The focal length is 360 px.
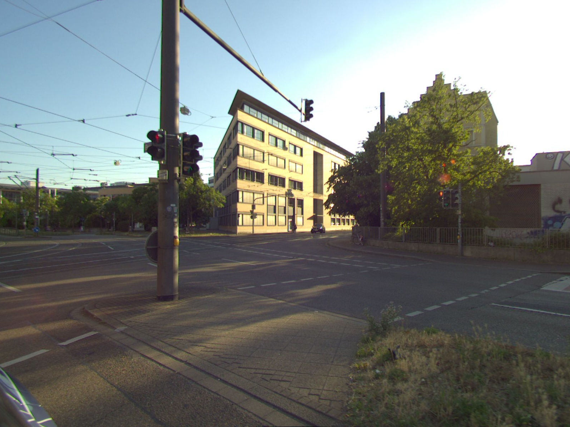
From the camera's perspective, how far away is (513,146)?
1664cm

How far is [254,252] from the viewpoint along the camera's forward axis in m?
22.0

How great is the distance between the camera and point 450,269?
13134mm

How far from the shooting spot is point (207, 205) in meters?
48.4

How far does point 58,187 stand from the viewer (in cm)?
3552

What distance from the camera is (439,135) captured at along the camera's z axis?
17.2 m

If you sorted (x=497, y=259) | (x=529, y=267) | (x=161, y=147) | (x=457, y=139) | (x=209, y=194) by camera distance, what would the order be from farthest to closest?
(x=209, y=194) → (x=457, y=139) → (x=497, y=259) → (x=529, y=267) → (x=161, y=147)

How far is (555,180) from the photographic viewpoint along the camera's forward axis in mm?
22819

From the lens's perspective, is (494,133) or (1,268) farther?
(494,133)

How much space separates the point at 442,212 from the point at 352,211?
11.5m

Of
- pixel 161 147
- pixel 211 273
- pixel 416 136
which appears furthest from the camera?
pixel 416 136

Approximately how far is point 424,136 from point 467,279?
12.6 meters

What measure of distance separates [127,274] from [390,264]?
33.4ft

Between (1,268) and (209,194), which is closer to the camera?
(1,268)

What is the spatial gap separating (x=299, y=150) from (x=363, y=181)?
48577mm

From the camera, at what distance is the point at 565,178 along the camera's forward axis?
74.1 feet

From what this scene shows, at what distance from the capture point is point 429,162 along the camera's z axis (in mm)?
19549

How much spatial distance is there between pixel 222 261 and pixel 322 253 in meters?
7.30

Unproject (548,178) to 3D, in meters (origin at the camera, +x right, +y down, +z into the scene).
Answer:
(17.57, -2.28, 23.03)

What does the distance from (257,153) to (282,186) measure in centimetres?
1033

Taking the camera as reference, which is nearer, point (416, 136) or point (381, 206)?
point (416, 136)

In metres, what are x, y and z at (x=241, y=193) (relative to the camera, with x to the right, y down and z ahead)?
(-6.72, -3.04, 55.69)

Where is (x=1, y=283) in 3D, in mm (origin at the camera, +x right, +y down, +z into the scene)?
(-8262, 1975, 10710)
